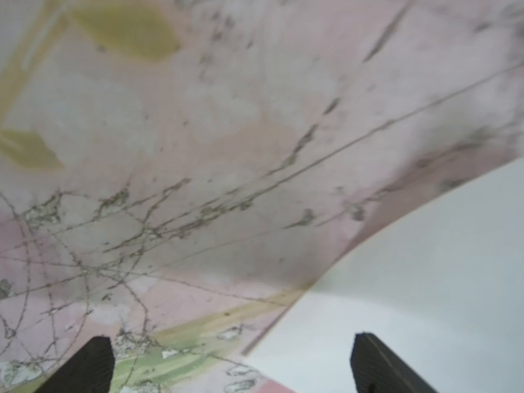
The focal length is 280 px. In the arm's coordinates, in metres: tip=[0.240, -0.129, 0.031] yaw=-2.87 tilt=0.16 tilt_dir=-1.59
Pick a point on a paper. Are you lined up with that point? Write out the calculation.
Paper: at (487, 287)
Going straight down, the gripper lands at: (230, 308)
Gap right in the picture ~ 0.105 m
Gap up in the picture ~ 0.008 m
Picture right, in the arm's axes = (cos(yaw), sin(yaw)) = (cos(-2.87), sin(-2.87)) = (-0.963, -0.268)
Picture up, in the arm's axes = (-sin(yaw), cos(yaw)) = (0.268, -0.963)
Move = gap right * picture right + gap up * picture up = 0.105 * (-0.963, -0.268) + 0.008 * (0.268, -0.963) = (-0.099, -0.036) m
Goal = tip + move = (0.240, -0.129) + (-0.099, -0.036) = (0.141, -0.165) m
Length of the move = sqrt((-0.099)**2 + (-0.036)**2) = 0.105 m
Lined up (within 0.02 m)? 0.105 >= 0.02, so no
